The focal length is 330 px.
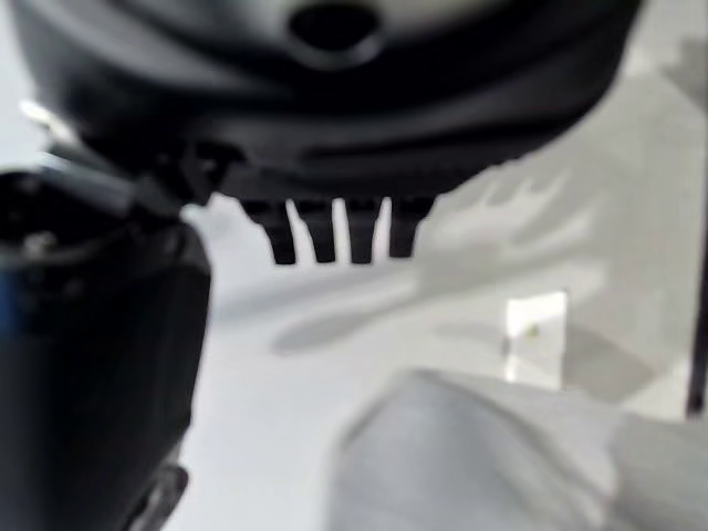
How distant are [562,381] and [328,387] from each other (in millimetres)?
284

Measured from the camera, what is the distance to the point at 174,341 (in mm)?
80

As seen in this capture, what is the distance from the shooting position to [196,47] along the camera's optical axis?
0.131 feet

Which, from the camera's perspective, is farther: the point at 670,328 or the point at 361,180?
the point at 670,328

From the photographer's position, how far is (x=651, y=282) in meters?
0.42

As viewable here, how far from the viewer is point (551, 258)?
38.7cm

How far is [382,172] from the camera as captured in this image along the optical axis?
2.46 inches

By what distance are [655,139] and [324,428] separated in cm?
51.7

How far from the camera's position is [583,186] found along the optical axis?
388mm

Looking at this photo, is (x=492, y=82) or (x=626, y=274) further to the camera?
(x=626, y=274)

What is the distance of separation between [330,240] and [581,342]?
411 millimetres

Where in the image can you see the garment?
(499, 465)

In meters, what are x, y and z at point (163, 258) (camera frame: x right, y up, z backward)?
(-0.041, 0.004, -0.071)

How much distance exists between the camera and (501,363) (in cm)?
38.5

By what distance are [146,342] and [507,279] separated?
37.7 centimetres

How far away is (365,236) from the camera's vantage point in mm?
127

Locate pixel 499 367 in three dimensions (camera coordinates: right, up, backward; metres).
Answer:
(0.169, -0.105, -0.385)

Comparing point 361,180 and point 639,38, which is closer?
point 361,180
